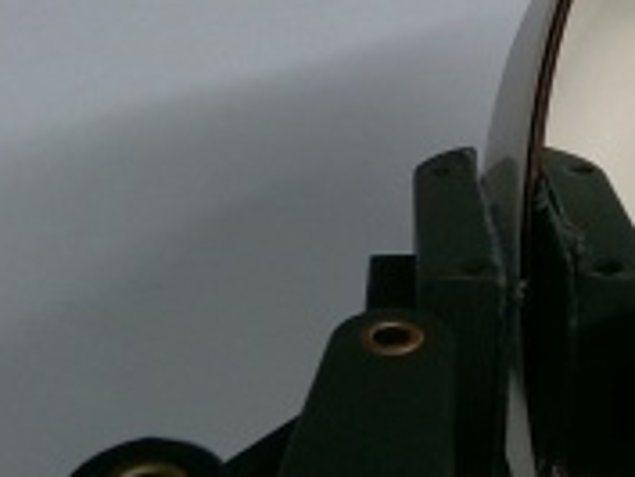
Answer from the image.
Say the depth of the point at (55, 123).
0.229 m.

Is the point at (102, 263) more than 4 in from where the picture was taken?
Yep.

